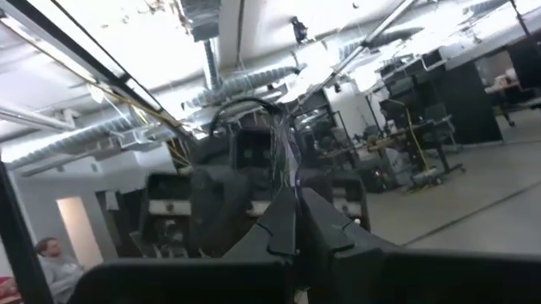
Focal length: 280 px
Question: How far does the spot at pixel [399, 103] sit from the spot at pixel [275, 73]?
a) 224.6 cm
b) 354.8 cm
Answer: a)

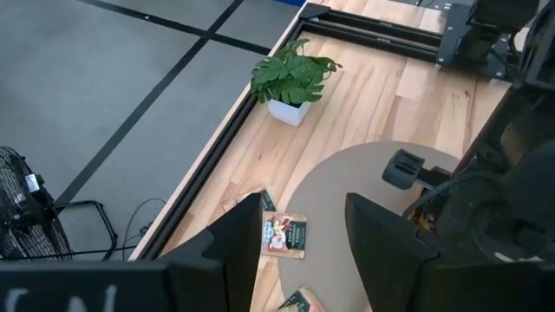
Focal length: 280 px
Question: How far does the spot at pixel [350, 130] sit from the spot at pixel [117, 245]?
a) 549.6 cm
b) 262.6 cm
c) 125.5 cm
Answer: c)

